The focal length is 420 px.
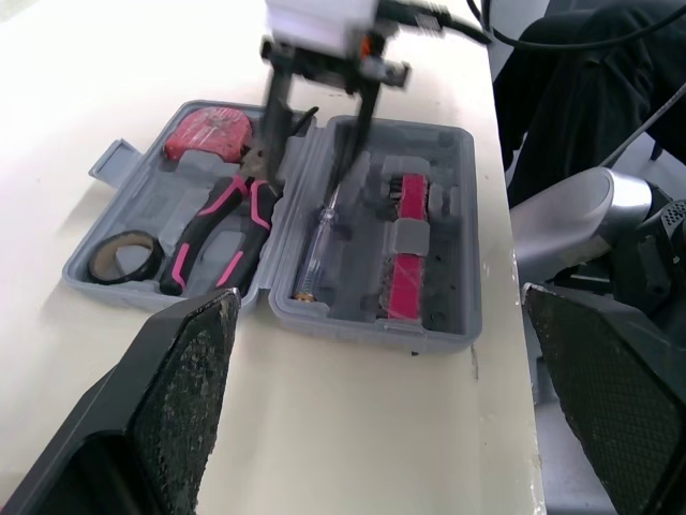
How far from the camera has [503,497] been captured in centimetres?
19.6

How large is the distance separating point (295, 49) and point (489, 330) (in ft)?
0.613

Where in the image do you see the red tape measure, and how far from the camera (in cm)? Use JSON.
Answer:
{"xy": [210, 131], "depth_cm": 32.3}

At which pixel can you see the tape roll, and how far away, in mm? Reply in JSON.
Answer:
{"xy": [120, 258], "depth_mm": 249}

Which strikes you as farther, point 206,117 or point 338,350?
point 206,117

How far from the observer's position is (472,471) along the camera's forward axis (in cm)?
20.2

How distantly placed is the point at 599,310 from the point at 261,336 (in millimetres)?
187

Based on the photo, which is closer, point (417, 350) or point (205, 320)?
point (205, 320)

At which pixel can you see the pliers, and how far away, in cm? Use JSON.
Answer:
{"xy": [197, 233], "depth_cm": 25.9}

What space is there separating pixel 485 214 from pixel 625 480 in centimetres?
25.2

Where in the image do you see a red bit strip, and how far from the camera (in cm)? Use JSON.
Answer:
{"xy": [408, 258], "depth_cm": 25.4}

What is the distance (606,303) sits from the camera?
0.264ft

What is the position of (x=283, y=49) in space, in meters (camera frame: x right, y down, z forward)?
(-0.033, -0.108, 0.217)

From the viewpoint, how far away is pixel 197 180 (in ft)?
0.967

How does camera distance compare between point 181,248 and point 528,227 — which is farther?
point 528,227

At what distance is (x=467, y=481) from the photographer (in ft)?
0.654

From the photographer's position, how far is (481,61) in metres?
0.443

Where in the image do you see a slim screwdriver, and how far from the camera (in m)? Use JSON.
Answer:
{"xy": [323, 241], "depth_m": 0.269}

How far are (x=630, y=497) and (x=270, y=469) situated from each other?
6.50 inches

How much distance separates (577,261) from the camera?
40.4 centimetres

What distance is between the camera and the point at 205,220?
10.44 inches

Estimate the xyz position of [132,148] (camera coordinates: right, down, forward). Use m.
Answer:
(-0.154, -0.079, 0.300)
